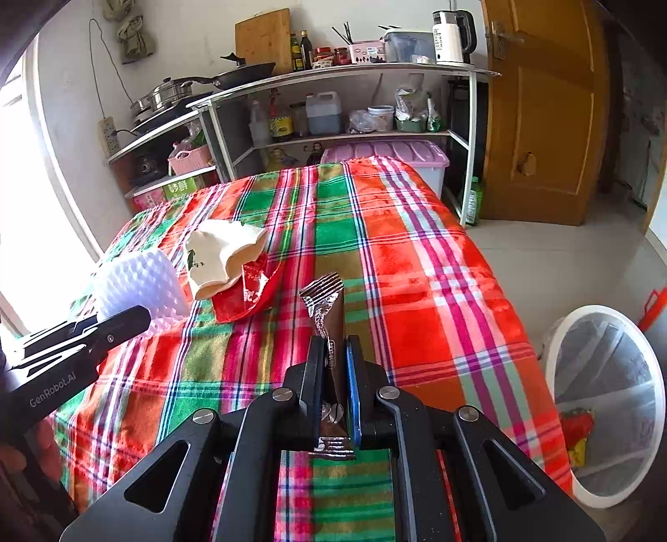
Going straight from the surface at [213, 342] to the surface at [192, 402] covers 5 centimetres.
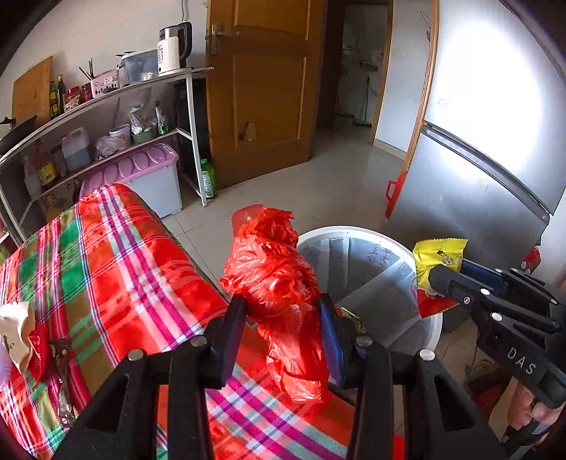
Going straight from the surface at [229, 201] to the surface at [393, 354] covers 119 centimetres.
